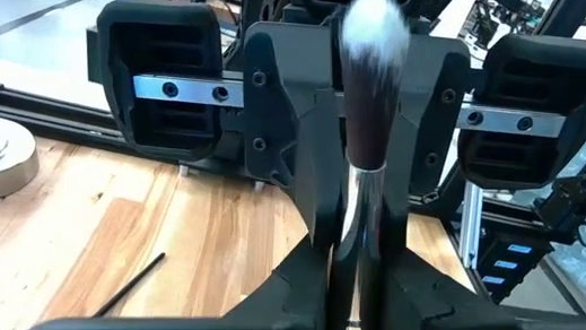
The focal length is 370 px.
In this picture, how far from the camera is the upright makeup brush seen at (358, 191)? (in inches) Digits only.
3.1

2 inches — is the silver ferrule seen at (352, 272) closer than that to the camera?
no

What is the direct line distance between the upright makeup brush seen at (358, 191) and the silver ferrule seen at (352, 272)? (in inches) Digits only.
0.7

